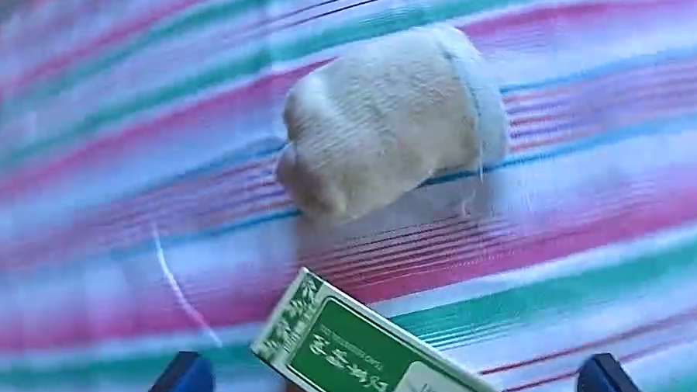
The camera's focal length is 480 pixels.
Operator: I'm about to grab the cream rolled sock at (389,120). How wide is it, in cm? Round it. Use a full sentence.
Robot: To fit around the cream rolled sock at (389,120), the fingers should spread 8 centimetres.
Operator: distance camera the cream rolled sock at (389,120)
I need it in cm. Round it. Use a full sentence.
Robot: Along the camera's viewing axis, the cream rolled sock at (389,120) is 15 centimetres out.
